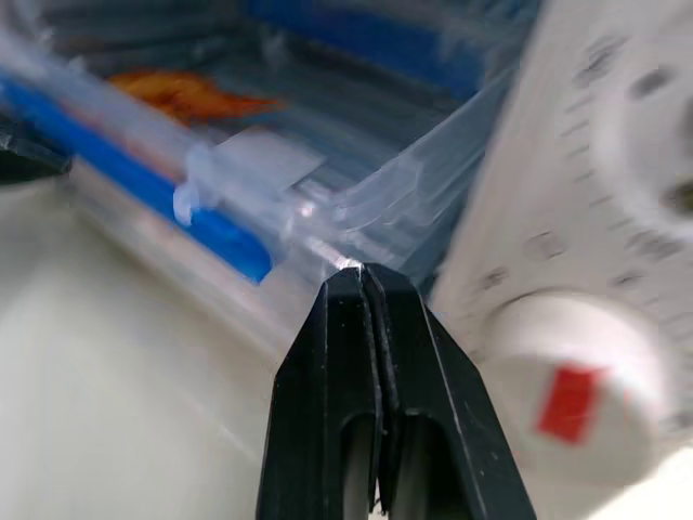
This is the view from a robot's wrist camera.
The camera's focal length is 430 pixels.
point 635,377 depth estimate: 83 millimeters.
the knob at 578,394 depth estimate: 86 millimeters.
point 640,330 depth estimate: 87 millimeters.
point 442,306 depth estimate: 117 millimeters.
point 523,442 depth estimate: 101 millimeters.
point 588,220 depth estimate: 85 millimeters.
